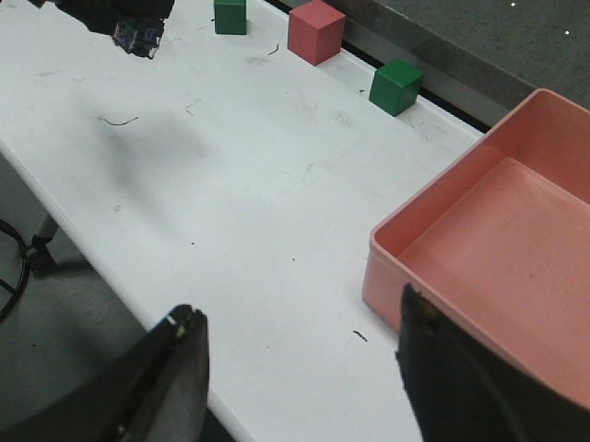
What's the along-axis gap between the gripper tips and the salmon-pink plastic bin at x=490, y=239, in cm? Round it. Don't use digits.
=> thirty-six centimetres
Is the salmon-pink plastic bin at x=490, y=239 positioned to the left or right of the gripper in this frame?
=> right
